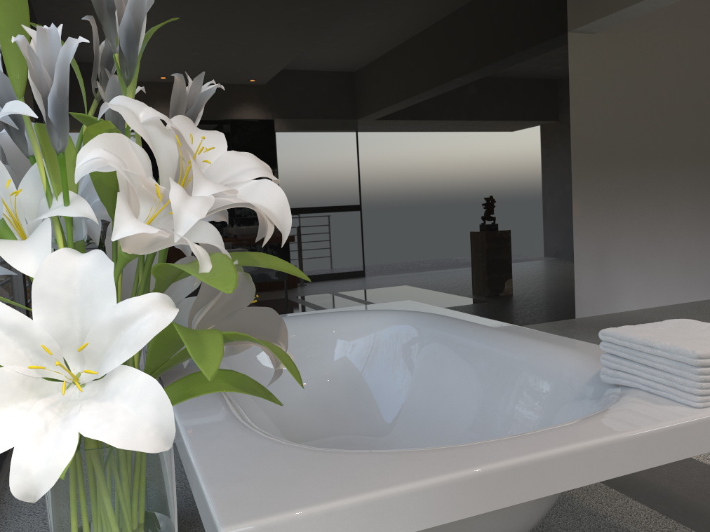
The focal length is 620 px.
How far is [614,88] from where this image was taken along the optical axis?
516 centimetres

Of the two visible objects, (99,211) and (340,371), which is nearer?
(99,211)

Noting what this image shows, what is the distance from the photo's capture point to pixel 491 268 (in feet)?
15.8

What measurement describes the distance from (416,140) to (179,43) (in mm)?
1728

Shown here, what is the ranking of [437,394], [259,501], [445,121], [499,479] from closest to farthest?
[259,501] → [499,479] → [437,394] → [445,121]

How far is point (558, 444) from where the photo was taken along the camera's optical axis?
120 cm

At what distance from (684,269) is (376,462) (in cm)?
530

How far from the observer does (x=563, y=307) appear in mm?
5088

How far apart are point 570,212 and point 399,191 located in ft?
5.10

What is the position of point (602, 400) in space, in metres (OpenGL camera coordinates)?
(0.65, -0.36, -1.65)

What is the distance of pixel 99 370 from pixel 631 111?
552 centimetres

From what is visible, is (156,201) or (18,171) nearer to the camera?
(156,201)

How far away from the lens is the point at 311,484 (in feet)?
3.56

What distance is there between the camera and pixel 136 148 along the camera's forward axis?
0.63 metres

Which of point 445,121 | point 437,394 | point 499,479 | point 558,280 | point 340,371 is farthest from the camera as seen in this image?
point 558,280

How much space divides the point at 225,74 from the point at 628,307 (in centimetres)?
381

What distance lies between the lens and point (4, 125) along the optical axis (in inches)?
27.2

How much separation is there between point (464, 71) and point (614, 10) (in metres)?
1.15

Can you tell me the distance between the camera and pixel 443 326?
259 centimetres

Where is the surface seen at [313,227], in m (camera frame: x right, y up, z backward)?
(-0.28, 0.26, -4.24)

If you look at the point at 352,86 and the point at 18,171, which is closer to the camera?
the point at 18,171

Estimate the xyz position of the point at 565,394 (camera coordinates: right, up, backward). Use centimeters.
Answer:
(63, -38, -186)

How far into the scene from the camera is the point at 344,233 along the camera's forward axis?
4334mm
